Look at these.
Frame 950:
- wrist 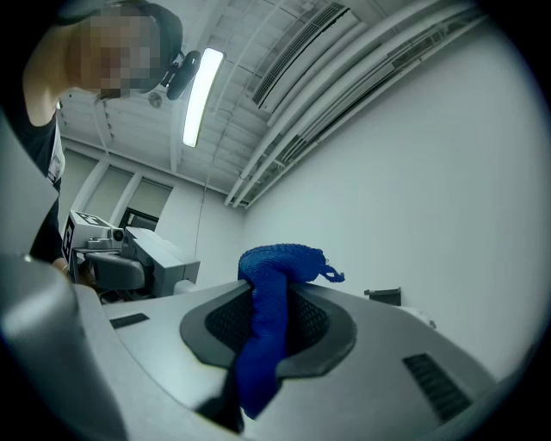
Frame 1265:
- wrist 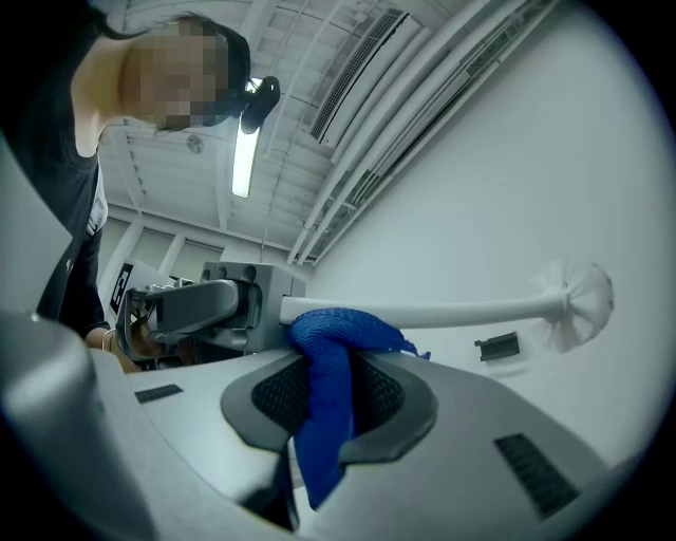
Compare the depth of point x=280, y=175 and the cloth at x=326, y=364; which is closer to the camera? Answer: the cloth at x=326, y=364
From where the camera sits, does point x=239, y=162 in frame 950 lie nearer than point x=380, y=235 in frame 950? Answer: no
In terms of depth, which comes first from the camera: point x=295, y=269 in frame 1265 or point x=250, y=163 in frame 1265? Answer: Point x=250, y=163 in frame 1265 is nearer.
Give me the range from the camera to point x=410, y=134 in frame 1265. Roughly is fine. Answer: The camera is 1.0 metres from point x=410, y=134 in frame 1265.
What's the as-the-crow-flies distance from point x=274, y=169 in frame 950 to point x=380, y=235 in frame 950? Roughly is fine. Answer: 1.8 metres
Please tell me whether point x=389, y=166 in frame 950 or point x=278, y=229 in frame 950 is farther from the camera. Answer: That's point x=278, y=229 in frame 950.
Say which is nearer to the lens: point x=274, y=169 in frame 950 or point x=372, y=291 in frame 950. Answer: Pretty sure it's point x=372, y=291 in frame 950.
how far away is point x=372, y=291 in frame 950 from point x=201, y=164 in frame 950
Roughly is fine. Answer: About 2.6 metres, straight-line.
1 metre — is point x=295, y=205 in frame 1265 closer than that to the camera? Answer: no
